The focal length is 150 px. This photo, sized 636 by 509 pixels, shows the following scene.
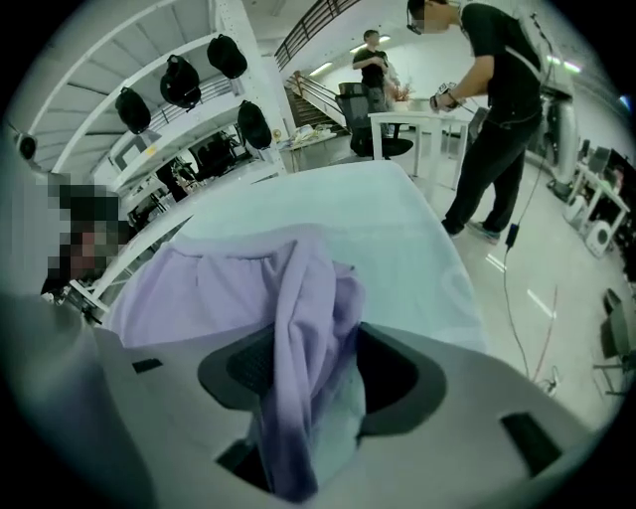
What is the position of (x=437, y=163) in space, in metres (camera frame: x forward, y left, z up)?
(0.761, -0.789, 0.584)

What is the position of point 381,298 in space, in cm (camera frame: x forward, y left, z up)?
(11.4, -5.0, -3.9)

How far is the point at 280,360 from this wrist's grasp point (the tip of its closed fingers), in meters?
0.035

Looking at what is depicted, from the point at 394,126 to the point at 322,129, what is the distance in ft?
3.538

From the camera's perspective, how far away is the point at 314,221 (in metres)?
0.209

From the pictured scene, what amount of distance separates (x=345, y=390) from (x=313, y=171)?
0.418 m

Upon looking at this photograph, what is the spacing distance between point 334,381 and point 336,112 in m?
4.920

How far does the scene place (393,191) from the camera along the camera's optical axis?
0.712ft

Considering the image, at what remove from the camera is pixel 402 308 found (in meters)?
0.103

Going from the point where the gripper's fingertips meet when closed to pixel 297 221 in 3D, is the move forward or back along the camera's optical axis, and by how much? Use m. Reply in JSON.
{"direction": "forward", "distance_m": 0.112}

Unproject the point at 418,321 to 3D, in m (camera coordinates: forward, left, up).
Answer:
(0.093, -0.073, -0.052)

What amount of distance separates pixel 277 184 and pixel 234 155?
1.800 metres

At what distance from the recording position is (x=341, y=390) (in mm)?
92

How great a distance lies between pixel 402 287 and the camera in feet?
0.374

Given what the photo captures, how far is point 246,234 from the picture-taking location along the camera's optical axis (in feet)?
0.753

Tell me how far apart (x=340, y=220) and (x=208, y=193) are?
3.364 feet

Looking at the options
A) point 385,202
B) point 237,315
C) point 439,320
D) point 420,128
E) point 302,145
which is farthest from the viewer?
point 420,128

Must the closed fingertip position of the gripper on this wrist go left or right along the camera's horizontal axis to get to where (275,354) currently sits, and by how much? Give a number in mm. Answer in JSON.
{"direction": "left", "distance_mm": 23}

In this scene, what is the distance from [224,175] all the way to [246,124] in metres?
0.723

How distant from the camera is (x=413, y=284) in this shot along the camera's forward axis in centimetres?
11.3

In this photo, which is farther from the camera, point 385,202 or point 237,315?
point 385,202

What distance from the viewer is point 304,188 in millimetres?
299

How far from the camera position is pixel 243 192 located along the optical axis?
40.0 centimetres

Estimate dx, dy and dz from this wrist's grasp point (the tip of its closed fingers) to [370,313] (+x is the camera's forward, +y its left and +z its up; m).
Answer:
(0.001, -0.046, 0.005)

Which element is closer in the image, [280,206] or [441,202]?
[280,206]

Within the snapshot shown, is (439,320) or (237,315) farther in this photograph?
(237,315)

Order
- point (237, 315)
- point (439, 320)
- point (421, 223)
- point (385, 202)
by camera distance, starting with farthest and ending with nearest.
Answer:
1. point (385, 202)
2. point (421, 223)
3. point (237, 315)
4. point (439, 320)
